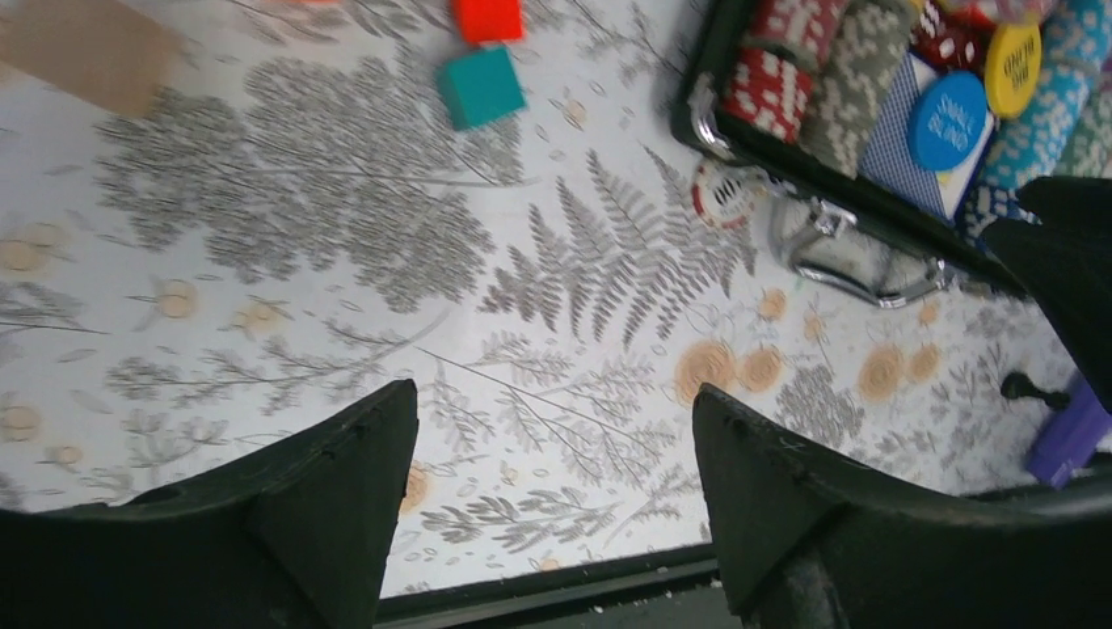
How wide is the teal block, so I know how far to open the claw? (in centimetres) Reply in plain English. My estimate is 2.9 centimetres.
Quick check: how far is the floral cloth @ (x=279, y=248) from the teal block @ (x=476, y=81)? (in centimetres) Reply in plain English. Roughly 10.1 centimetres in a straight line.
